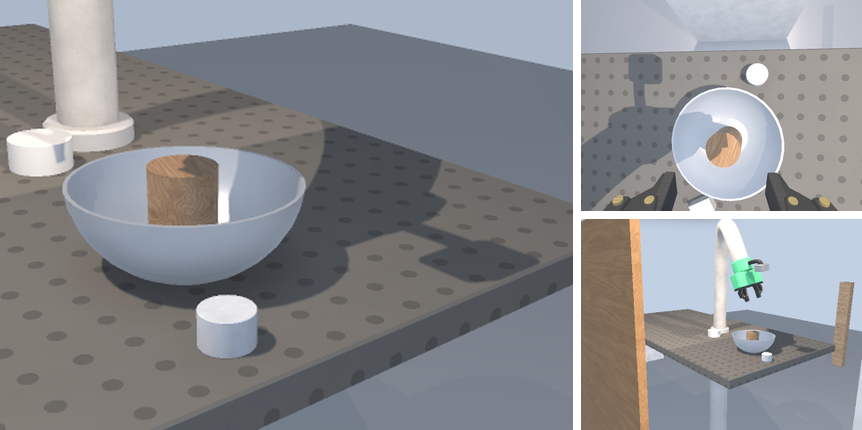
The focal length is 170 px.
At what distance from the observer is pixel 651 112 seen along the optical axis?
32.6 centimetres

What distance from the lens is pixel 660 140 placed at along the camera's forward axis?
32.3cm

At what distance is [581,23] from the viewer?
54.22 inches

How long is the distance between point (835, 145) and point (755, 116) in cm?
14.0

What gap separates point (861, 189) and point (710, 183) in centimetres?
24.4

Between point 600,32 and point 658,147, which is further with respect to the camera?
point 600,32

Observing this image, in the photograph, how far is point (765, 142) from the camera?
0.890 ft

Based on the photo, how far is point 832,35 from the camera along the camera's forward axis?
107.4 centimetres

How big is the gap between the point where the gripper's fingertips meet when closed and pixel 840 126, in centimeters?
25.9

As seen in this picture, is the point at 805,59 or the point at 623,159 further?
the point at 623,159

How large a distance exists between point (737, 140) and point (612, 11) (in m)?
1.634

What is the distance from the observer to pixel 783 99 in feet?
0.940

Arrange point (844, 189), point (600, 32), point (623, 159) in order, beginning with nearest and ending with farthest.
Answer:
point (844, 189)
point (623, 159)
point (600, 32)

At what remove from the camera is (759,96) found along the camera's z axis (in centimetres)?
29.3

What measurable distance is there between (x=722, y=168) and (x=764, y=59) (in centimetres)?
20.3

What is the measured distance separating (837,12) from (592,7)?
6.034 feet

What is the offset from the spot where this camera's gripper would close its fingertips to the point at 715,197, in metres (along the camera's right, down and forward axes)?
(-0.009, 0.087, 0.140)

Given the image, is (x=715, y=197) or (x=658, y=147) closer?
(x=715, y=197)

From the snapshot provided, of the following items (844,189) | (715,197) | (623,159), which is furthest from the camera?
(623,159)

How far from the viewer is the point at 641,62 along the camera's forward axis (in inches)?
12.98

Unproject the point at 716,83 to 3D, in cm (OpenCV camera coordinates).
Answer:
(-0.8, -4.0, 30.5)

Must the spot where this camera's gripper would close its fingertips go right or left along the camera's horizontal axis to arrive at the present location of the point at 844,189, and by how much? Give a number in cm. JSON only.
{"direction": "right", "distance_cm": 20.1}

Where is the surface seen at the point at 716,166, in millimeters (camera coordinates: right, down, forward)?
(-8, 107, 290)

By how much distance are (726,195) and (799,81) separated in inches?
8.53

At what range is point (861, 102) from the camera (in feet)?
0.877

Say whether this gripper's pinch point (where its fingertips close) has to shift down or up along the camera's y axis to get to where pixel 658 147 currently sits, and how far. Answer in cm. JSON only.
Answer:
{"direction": "down", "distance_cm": 3.5}

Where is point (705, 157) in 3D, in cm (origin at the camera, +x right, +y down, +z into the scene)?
(-2.8, 9.1, 29.4)
